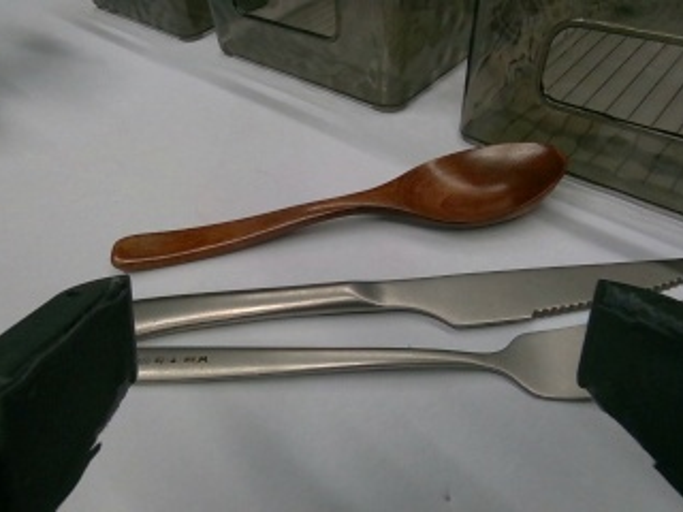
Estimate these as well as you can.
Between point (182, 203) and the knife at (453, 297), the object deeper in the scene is point (182, 203).
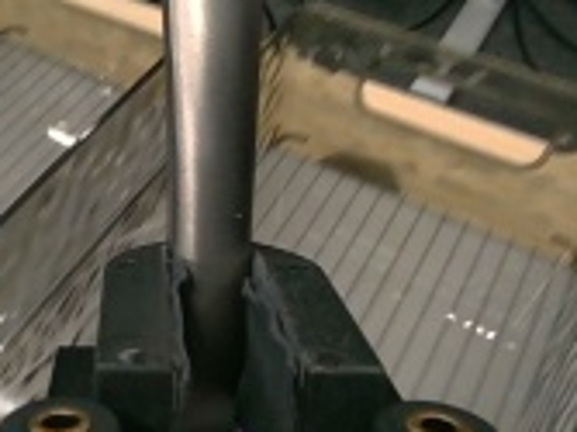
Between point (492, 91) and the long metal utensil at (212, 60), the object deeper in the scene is point (492, 91).
